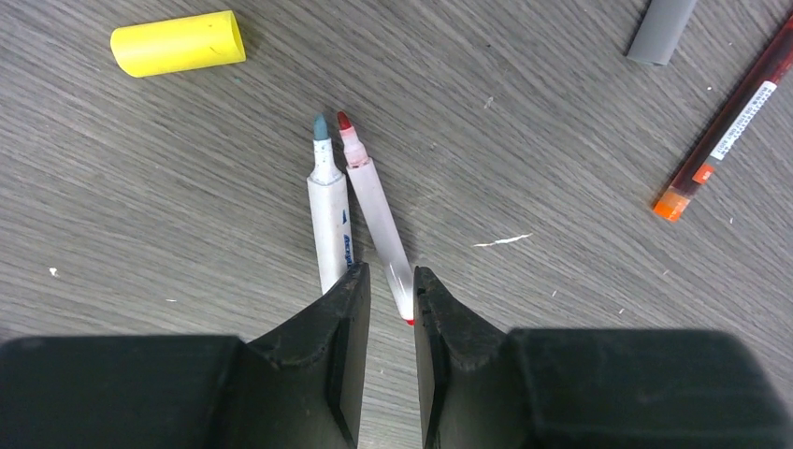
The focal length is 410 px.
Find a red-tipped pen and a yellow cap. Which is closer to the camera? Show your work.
Red-tipped pen: at (345, 125), depth ≈ 12.4 cm
Yellow cap: at (188, 42), depth ≈ 10.3 cm
Compare the depths: 10.3 < 12.4
Answer: yellow cap
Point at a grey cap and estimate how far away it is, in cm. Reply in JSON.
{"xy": [651, 50], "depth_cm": 13.0}
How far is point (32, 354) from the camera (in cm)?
3.4
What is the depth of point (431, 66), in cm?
12.7
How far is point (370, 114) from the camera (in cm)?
13.0
